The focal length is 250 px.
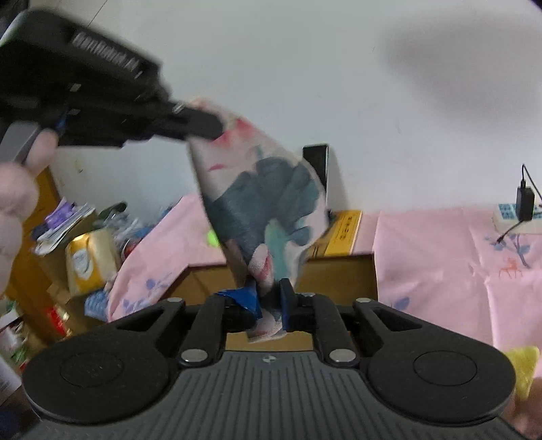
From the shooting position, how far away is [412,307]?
0.986ft

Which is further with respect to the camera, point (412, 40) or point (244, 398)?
point (412, 40)

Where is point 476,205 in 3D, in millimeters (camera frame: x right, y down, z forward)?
(465, -34, 433)

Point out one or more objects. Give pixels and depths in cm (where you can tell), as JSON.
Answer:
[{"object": "open cardboard box", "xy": [338, 273]}, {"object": "pink-sheeted bed", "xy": [440, 264], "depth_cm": 34.7}]

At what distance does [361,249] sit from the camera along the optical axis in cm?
44.6

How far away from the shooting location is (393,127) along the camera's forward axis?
1.619 feet

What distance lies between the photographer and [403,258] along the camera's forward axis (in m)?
0.393

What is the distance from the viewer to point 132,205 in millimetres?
1078

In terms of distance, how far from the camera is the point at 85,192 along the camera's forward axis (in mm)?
1313

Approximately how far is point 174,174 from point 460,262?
88.7cm

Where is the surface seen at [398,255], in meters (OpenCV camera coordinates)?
(0.224, 0.061, 0.403)

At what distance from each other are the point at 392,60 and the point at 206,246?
0.628m

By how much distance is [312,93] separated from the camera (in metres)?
0.535

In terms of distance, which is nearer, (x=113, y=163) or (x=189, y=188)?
(x=189, y=188)

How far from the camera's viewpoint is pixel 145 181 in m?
0.954

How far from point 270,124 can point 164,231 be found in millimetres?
424

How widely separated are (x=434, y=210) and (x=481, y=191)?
15.4 centimetres
